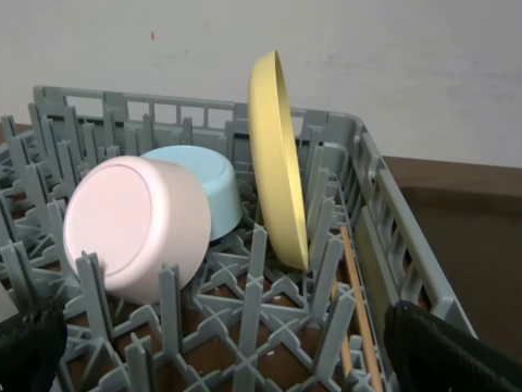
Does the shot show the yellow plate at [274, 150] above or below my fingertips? The yellow plate at [274, 150] appears above the fingertips in the shot.
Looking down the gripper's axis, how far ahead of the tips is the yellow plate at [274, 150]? Looks like 142 millimetres.
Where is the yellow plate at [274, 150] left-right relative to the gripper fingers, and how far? Just about 34 millimetres right.
